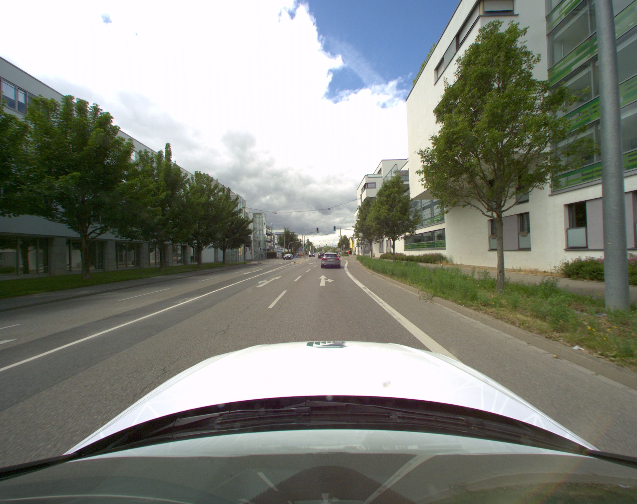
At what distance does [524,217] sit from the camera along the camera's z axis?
15.0 meters

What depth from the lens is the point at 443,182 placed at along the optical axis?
716 cm

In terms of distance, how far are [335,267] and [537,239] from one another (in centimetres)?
1531

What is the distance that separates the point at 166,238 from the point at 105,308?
1781cm

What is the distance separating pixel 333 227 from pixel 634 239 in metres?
39.3

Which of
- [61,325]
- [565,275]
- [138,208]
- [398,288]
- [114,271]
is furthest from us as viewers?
[114,271]

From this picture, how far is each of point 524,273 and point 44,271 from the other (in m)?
35.2

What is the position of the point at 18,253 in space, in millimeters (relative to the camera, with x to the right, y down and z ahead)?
(-22526, 205, 17655)

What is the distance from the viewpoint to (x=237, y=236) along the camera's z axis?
34435 mm

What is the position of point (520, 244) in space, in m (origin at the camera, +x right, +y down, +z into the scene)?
(12.40, -0.35, 14.97)

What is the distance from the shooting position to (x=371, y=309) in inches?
250

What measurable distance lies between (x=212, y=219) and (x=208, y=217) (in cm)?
87

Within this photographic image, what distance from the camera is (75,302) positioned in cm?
937

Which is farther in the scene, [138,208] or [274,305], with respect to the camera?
[138,208]

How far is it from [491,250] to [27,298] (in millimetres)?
25897

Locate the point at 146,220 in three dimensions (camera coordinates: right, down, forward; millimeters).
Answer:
(-13086, -2233, 17684)

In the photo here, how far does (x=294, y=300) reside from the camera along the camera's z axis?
7.69 m

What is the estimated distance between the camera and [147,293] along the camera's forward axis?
10.7m

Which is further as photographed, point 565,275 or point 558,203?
point 558,203

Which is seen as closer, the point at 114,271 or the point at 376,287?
the point at 376,287

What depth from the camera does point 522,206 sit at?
1461 cm

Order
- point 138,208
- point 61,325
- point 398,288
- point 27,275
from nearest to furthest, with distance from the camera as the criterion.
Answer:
point 61,325 < point 398,288 < point 138,208 < point 27,275

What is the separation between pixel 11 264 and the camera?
2009 cm
